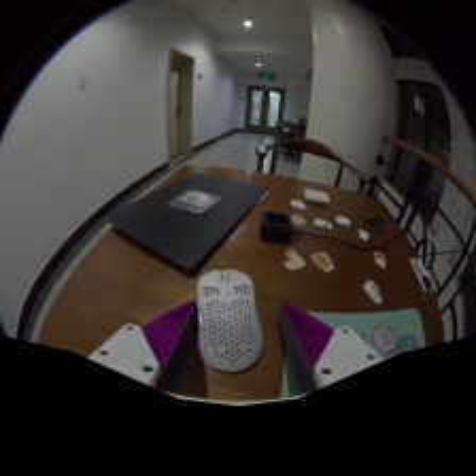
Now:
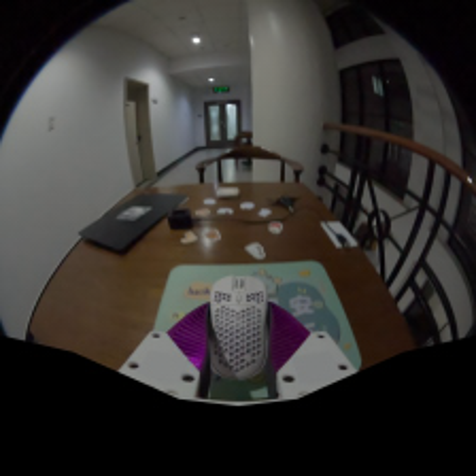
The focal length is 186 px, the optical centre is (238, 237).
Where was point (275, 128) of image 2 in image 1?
[334, 127]
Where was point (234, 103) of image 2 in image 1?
[279, 91]
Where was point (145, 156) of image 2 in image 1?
[183, 130]
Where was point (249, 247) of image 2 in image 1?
[366, 286]
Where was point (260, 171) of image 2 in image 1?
[310, 167]
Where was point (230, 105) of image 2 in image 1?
[274, 92]
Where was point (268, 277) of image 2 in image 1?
[390, 330]
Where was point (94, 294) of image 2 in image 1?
hidden
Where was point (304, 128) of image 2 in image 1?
[365, 134]
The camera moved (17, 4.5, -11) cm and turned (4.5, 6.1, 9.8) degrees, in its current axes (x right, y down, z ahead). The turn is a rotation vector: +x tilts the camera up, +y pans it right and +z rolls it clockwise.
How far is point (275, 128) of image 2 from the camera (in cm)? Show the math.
Match in image 1: (334, 127)
Lens distortion: too large to triangulate
Estimated depth ≈ 139.7 cm
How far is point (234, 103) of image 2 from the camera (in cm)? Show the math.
Match in image 1: (279, 91)
Lens distortion: too large to triangulate
Estimated depth ≈ 549.3 cm
